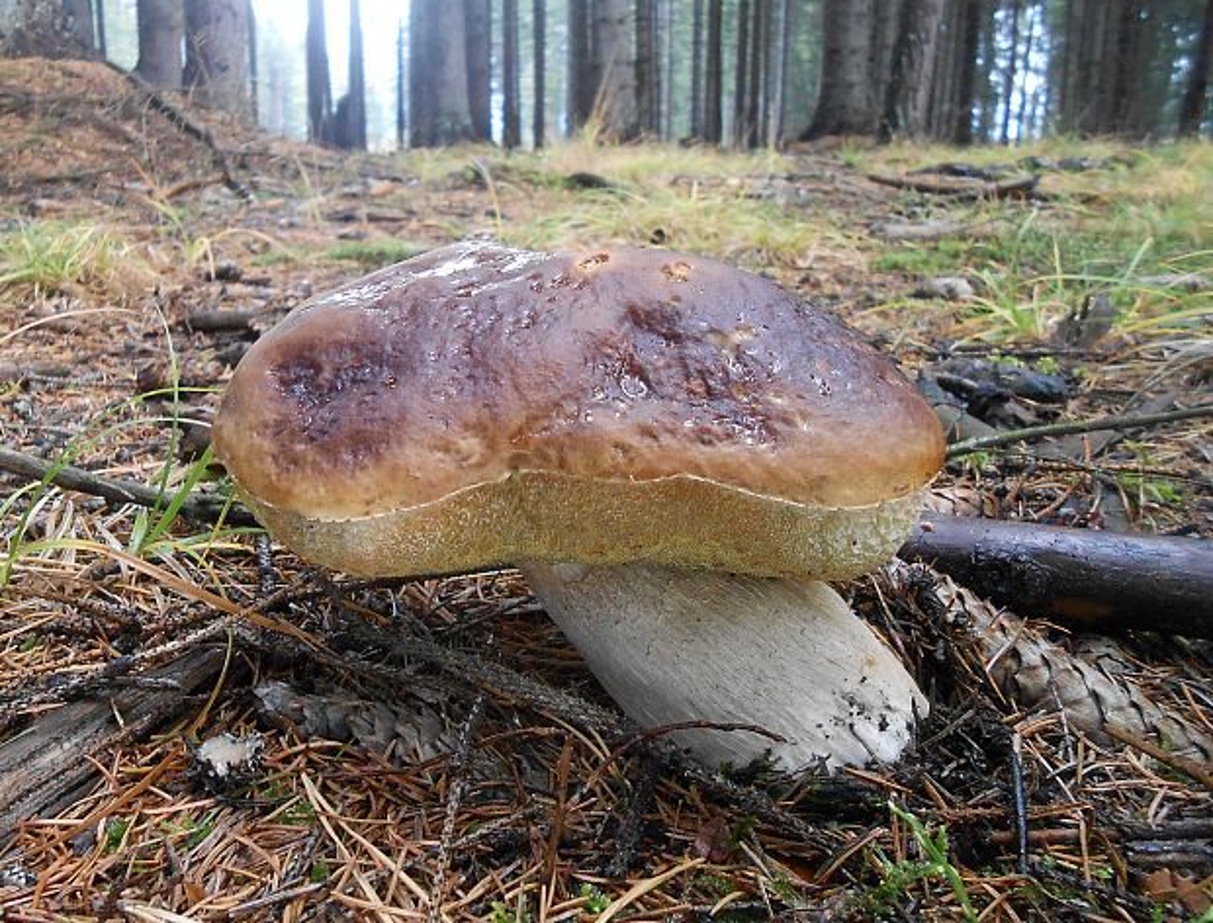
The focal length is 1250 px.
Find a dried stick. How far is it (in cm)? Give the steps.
Pixel: (963, 186)
Endpoints: (867, 176), (1035, 190)
Size in the image = √((1035 - 867)² + (190 - 176)²) = 169 px
Physical size ≈ 45.0 cm
Depth = focal length · physical size / size in the image = 1250 · 45.0 / 169 = 332.8 cm
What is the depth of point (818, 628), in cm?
129.4
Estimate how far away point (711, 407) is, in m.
1.189
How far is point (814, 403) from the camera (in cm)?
119.4
